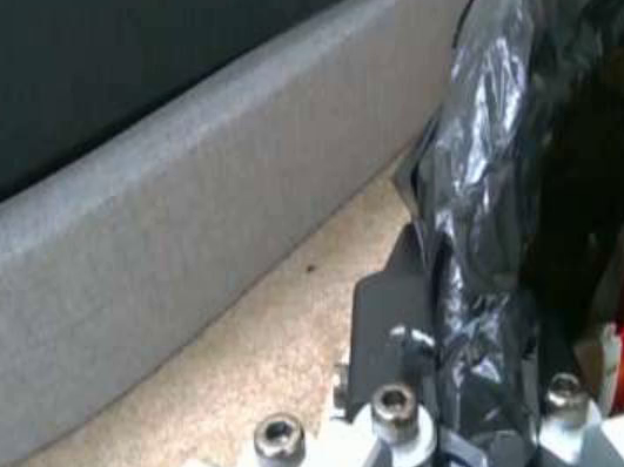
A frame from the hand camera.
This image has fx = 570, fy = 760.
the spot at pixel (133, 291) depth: 0.537 m
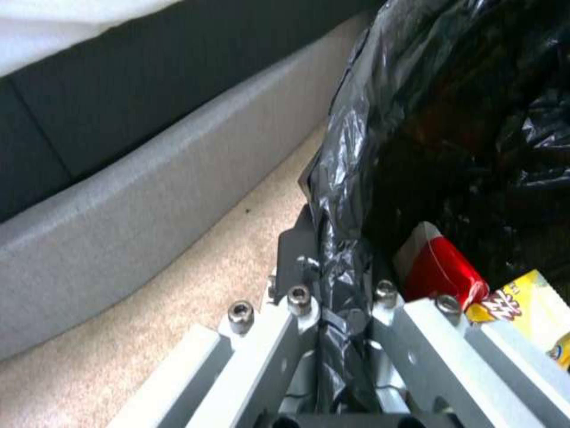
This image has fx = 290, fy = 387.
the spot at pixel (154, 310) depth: 0.549 m
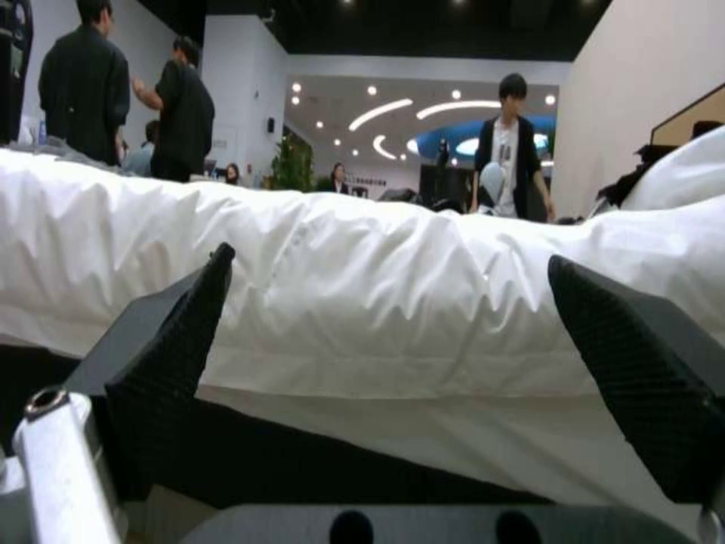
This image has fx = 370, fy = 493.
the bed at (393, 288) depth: 0.404 m
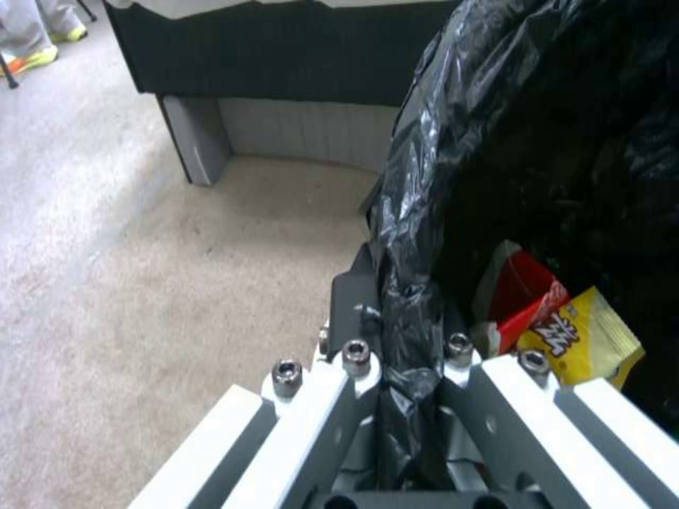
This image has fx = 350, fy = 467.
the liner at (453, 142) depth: 0.103 m
